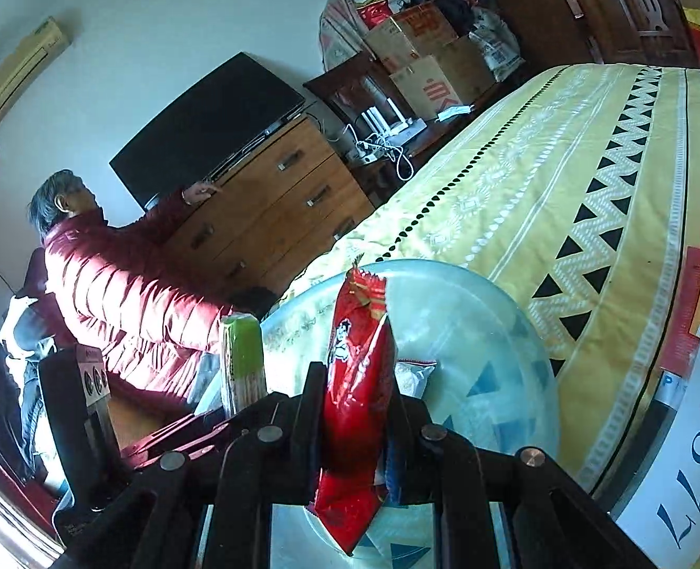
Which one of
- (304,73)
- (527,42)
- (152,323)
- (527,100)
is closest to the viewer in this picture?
(152,323)

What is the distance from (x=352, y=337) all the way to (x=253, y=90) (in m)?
1.512

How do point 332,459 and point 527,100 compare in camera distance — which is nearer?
point 332,459

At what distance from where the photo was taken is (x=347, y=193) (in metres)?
1.262

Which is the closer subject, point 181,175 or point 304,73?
point 181,175

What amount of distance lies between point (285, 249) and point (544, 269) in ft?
3.297

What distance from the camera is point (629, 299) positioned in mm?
254

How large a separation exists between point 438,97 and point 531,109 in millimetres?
830

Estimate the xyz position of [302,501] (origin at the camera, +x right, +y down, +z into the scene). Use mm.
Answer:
(-11, 51, 63)

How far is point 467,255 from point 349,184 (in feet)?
2.954

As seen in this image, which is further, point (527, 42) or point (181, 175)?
point (527, 42)

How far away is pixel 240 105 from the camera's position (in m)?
1.213

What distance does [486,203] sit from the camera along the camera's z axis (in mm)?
510

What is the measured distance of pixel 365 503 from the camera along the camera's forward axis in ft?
0.277

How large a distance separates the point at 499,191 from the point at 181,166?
1206mm

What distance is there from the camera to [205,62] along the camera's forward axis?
122.7cm

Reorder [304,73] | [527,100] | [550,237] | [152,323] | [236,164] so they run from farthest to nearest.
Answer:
[304,73], [236,164], [527,100], [152,323], [550,237]

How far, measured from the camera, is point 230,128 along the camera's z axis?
1193 mm

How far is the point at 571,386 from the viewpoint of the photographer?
24.6 cm

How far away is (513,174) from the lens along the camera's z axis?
0.523 meters

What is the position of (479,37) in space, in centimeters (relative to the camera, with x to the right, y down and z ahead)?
(76.4, -148.1, 140.2)

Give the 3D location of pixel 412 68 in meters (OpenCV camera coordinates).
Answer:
(0.309, -1.081, 1.339)

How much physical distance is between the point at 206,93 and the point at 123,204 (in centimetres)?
65.1
